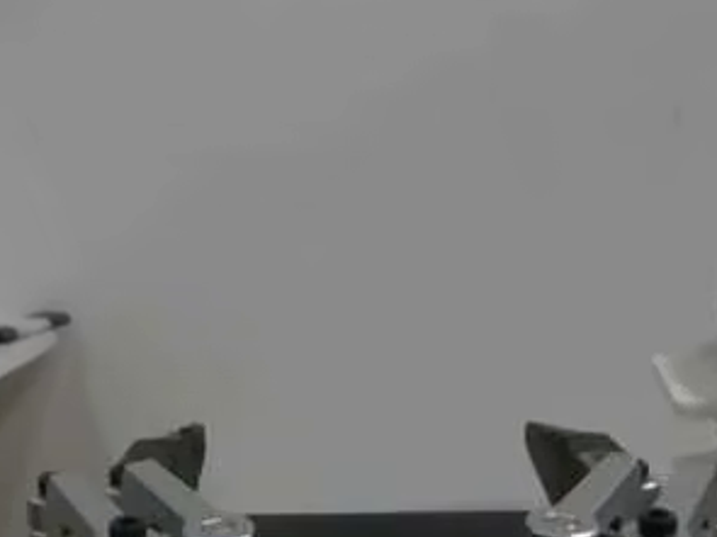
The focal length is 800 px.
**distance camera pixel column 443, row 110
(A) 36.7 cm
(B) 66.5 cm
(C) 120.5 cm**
B

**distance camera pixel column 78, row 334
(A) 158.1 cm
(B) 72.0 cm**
B

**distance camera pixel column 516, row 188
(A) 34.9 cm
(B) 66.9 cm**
B

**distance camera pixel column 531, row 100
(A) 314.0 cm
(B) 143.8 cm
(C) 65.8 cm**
C

